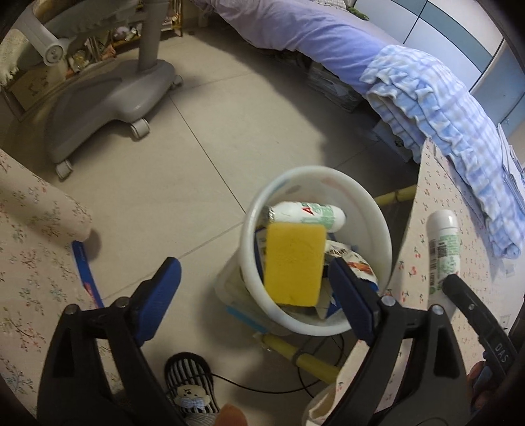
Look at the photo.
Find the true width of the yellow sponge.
approximately 58 mm
